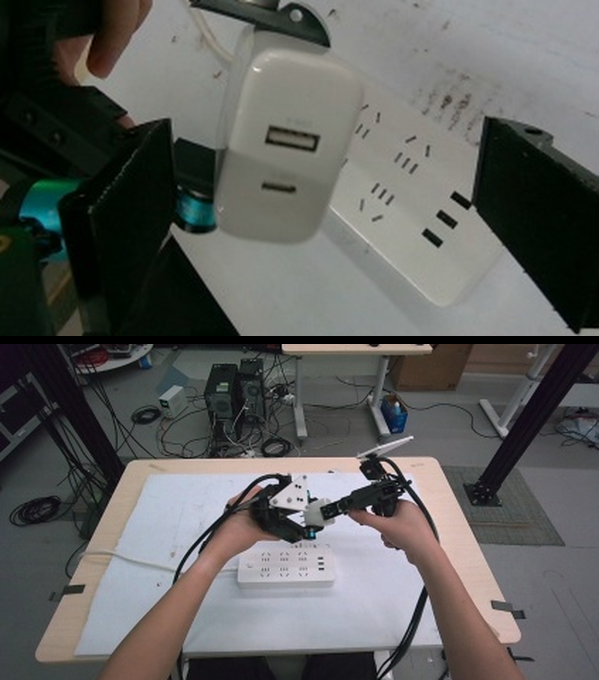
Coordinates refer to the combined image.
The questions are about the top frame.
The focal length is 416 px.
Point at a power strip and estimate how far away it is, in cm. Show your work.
Location: (422, 212)
Edges: (368, 244), (465, 140)
Span in the image = √((465 - 368)² + (244 - 140)²) = 142 px
True span ≈ 8.8 cm
Depth = focal length · true span / span in the image = 416 · 8.8 / 142 = 25.8 cm
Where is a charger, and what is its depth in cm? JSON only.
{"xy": [289, 142], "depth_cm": 9.5}
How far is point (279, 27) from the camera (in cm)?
10.9
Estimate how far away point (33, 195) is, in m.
0.07
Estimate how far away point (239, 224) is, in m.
0.10
